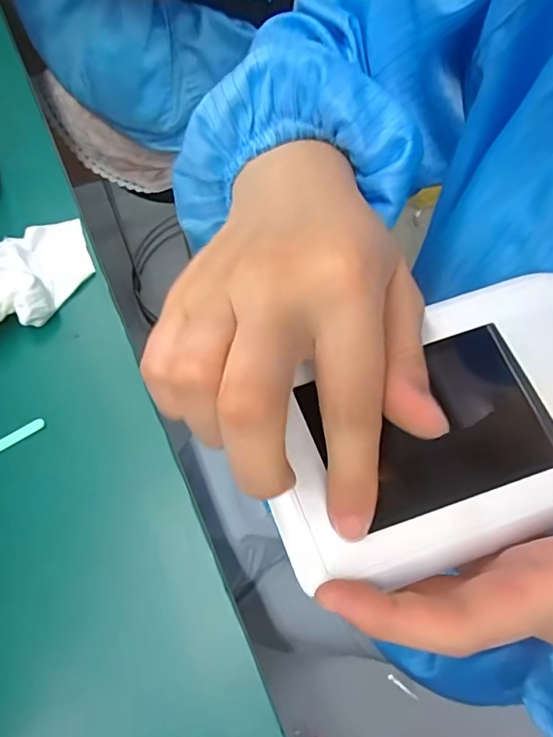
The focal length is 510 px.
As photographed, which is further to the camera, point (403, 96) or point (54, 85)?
point (54, 85)

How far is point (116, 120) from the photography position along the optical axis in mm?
677

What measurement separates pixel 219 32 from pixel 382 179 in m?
0.571

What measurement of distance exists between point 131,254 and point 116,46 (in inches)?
31.98

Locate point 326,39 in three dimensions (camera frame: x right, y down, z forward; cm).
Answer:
(2.4, -18.5, 32.2)

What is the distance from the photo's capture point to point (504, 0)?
0.225 m

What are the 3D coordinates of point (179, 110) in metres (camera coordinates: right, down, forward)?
(-0.134, -0.325, 0.690)

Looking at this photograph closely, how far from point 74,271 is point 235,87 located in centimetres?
22.7

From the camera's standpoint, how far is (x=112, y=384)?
15.23 inches

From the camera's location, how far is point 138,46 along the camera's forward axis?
63.0cm

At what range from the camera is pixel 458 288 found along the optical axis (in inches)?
10.56

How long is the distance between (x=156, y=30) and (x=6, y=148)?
0.748 feet

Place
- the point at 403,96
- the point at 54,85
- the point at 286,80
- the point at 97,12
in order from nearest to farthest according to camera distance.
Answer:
the point at 286,80, the point at 403,96, the point at 97,12, the point at 54,85

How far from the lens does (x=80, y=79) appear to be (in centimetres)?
64.3

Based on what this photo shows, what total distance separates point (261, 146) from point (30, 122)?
0.536 m

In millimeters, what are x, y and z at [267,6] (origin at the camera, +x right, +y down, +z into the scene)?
(-22, -452, 710)

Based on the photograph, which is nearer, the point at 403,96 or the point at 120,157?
the point at 403,96

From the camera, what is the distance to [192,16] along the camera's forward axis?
25.49 inches

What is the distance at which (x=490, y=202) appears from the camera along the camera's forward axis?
249 mm

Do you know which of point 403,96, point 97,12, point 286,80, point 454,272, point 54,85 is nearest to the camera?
point 286,80

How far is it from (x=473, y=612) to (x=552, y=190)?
16.4cm

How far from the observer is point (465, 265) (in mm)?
264
